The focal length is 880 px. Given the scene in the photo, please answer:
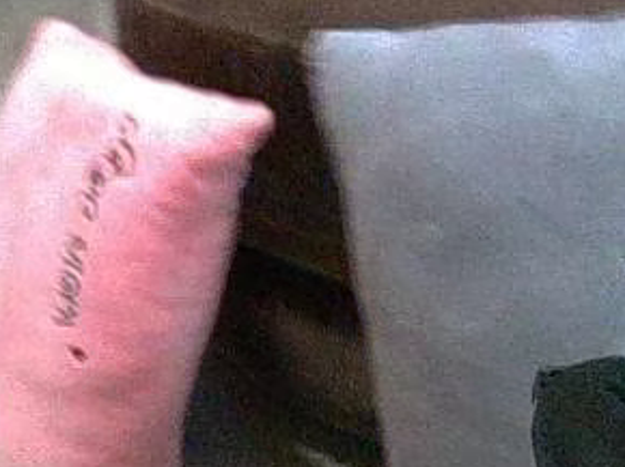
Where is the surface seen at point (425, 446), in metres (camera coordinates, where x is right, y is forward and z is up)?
(0.048, 0.372, -0.090)

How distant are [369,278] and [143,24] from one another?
29.2 cm

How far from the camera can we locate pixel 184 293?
48.2cm

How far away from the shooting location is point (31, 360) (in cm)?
51.1

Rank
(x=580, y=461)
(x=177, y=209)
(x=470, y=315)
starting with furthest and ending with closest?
(x=177, y=209) → (x=470, y=315) → (x=580, y=461)

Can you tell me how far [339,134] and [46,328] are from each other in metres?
0.23

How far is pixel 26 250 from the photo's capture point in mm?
510

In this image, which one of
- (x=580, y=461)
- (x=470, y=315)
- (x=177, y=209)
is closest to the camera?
(x=580, y=461)

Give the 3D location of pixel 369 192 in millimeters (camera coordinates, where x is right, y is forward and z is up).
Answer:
(23, 366, 16)

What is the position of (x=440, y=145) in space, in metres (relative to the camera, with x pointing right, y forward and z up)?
(0.046, 0.336, 0.031)

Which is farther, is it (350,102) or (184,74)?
(184,74)

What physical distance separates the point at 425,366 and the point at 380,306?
0.03 meters

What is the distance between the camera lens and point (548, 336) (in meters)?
0.32

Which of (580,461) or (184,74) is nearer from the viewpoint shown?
(580,461)

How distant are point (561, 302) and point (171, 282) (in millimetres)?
228

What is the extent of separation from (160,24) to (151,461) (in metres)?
0.28

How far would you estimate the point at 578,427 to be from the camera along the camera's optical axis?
9.5 centimetres

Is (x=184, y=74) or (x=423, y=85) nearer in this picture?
(x=423, y=85)

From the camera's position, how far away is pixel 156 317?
19.03 inches

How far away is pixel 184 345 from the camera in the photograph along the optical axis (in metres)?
0.50

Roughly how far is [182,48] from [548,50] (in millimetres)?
283

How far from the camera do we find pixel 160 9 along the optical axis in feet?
1.84

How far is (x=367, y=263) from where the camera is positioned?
37.6 centimetres
